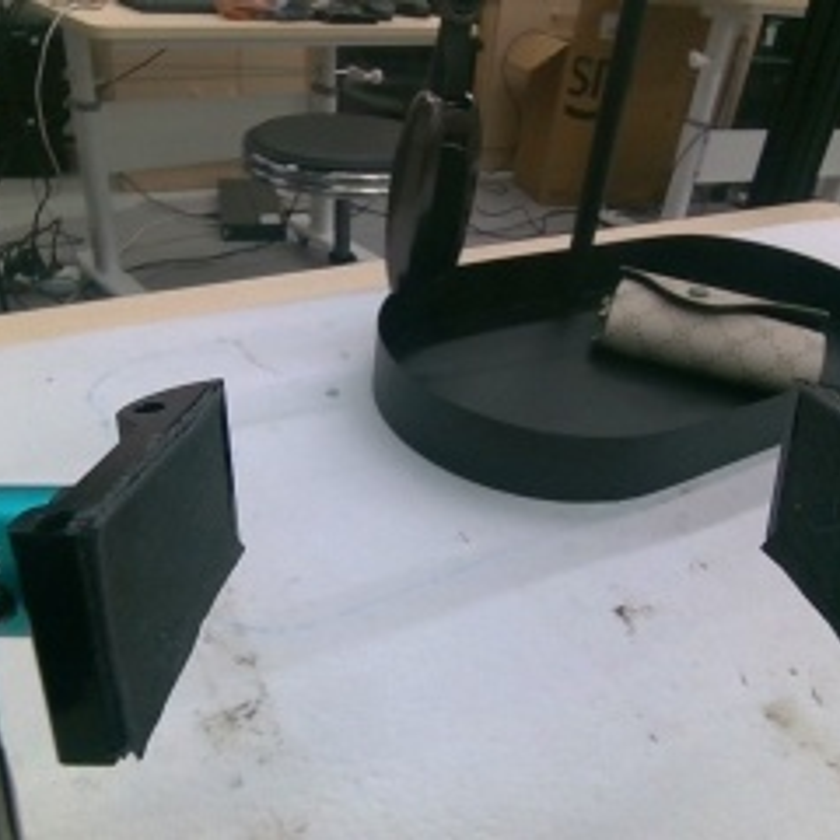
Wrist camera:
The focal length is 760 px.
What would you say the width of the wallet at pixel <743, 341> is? Around 4.3 centimetres
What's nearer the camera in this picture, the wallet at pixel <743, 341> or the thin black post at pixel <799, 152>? The wallet
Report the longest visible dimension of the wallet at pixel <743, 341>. Around 10.5 centimetres
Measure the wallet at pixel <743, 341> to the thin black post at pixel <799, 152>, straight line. Around 123.4 centimetres
